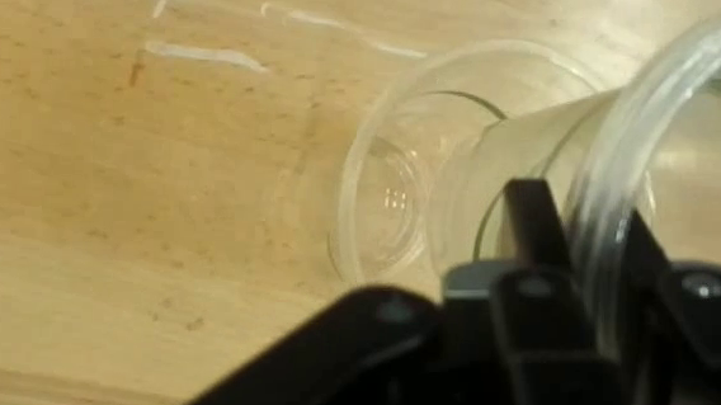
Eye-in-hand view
Operator: Checking: how far is the spot at pixel (47, 71) from my camera right now? [millimetres] Roughly is fine.
Robot: about 307 millimetres
Operator: The spot at pixel (456, 70) vs the spot at pixel (442, 323): is the first one farther from the camera? Reply YES or NO.
Robot: YES
Operator: What depth would a depth sensor at the camera report for the spot at pixel (323, 152)? [millimetres] Roughly is fine.
Robot: about 342 millimetres
Operator: distance from camera to the spot at pixel (298, 111)? [millimetres] Roughly is fine.
Robot: about 338 millimetres
Operator: So how far is the spot at pixel (193, 380) from the spot at pixel (298, 111)? [millimetres] Roughly is fine.
Robot: about 102 millimetres
Operator: What depth would a depth sensor at the camera report for the spot at pixel (301, 95)? [millimetres] Roughly is fine.
Robot: about 338 millimetres
